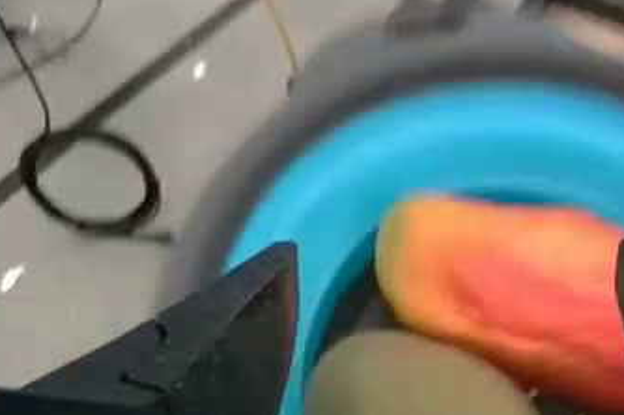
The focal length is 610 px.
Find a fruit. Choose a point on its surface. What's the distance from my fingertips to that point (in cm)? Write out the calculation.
Where the fingertips would meet: at (455, 262), depth ≈ 11.0 cm
Fruit: at (496, 271), depth ≈ 18.3 cm
Ahead = object depth − fingertip depth = 18.3 − 11.0 = 7.3 cm
Right of the fingertips ≈ 1.9 cm
Down from the fingertips ≈ 1.6 cm
Distance = √(ahead² + right² + down²) = √(7.3² + 1.9² + 1.6²) = 7.7 cm
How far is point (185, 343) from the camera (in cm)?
6.8
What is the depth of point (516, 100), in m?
0.214
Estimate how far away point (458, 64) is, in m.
0.207
